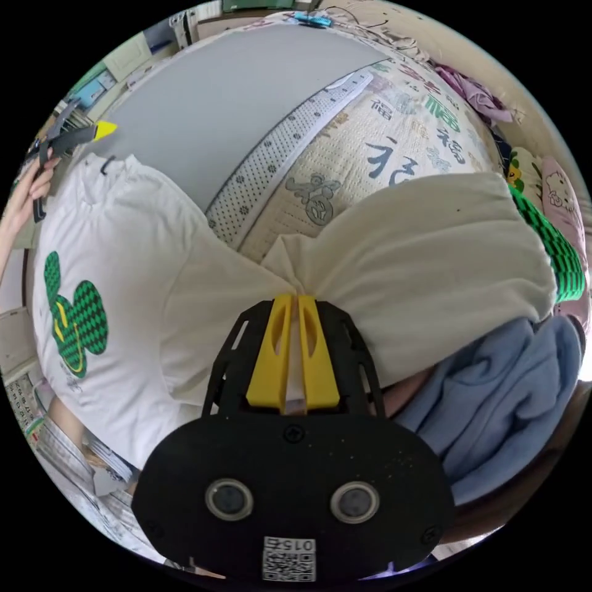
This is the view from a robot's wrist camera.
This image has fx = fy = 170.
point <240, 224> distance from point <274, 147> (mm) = 111
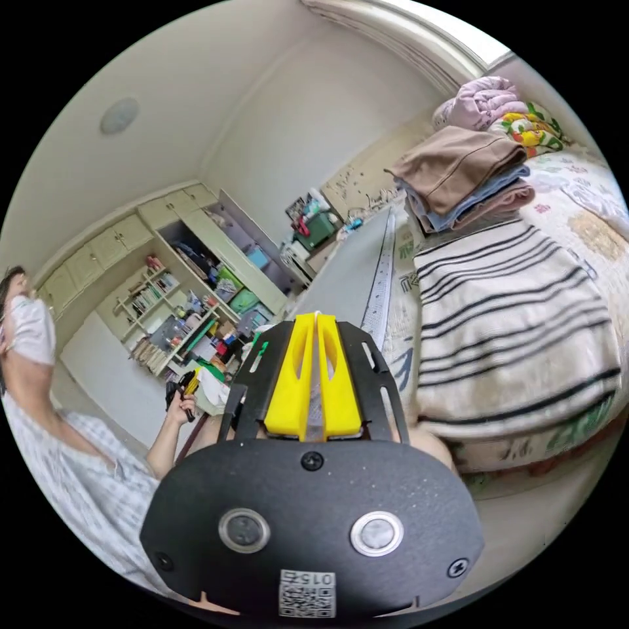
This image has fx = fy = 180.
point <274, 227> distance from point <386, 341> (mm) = 2904
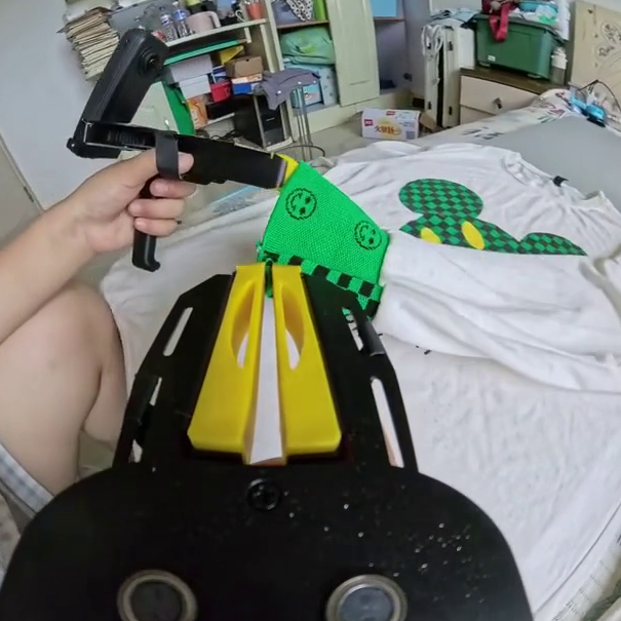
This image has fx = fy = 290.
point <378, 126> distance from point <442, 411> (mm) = 1996
